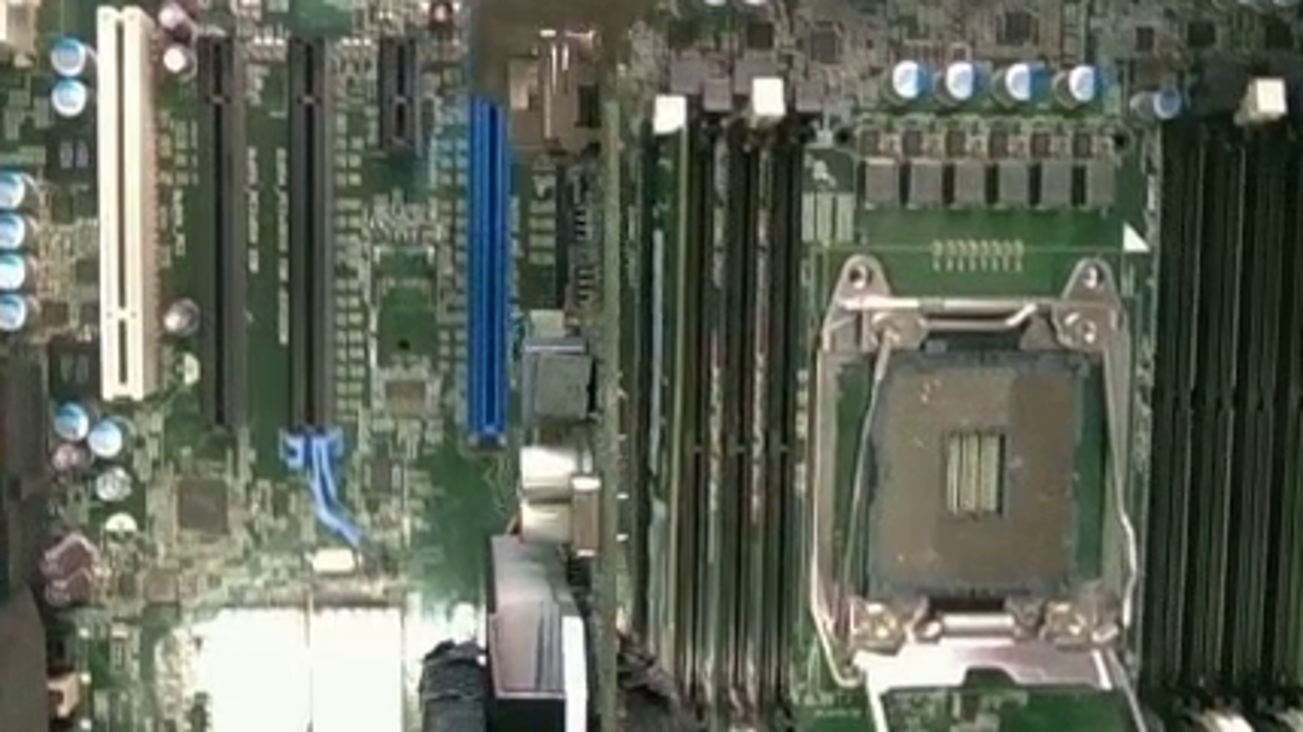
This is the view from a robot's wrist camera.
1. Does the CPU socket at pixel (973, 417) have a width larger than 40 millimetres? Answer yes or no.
yes
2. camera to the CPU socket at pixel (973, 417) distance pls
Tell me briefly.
About 282 millimetres from the camera.
